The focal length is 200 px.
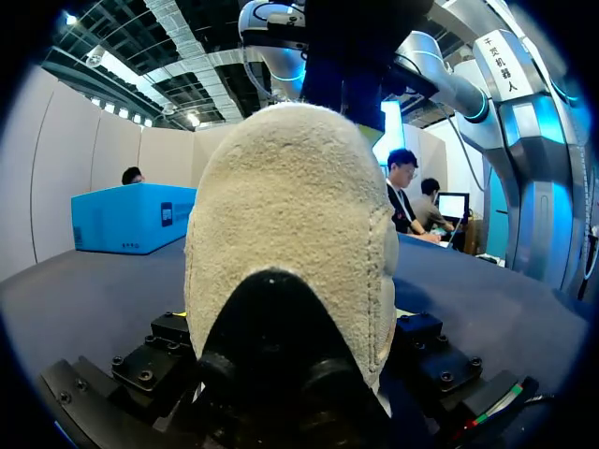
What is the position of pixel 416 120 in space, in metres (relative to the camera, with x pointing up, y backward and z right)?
(2.224, -3.066, 2.435)

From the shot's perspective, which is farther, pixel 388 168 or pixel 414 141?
pixel 414 141

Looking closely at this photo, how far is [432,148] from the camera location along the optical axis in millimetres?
2171

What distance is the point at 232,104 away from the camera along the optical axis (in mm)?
3841

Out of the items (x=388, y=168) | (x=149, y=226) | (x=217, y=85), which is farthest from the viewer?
(x=217, y=85)

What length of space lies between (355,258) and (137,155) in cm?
278.3

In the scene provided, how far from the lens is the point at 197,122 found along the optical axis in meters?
4.373

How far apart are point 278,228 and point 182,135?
302.0 centimetres

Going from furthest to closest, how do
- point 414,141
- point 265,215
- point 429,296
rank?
point 414,141 → point 429,296 → point 265,215

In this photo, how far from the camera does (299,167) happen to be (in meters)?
0.050

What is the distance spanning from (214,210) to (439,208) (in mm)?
2766

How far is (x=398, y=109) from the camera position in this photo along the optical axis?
1419 millimetres

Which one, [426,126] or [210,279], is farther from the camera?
[426,126]

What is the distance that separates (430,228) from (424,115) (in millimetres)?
2841

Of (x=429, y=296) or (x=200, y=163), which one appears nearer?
(x=429, y=296)

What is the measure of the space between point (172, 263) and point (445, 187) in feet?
10.658

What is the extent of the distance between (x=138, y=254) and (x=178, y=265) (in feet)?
0.438

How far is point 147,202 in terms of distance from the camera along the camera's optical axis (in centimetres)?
30.7

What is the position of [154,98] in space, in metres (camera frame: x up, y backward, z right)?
(3.193, -3.084, -3.511)

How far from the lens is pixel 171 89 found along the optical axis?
3.045 meters

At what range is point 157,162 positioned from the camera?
6.624 ft

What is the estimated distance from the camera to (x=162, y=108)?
360.7cm

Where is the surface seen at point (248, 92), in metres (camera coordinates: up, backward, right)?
(3.405, -3.969, -1.234)
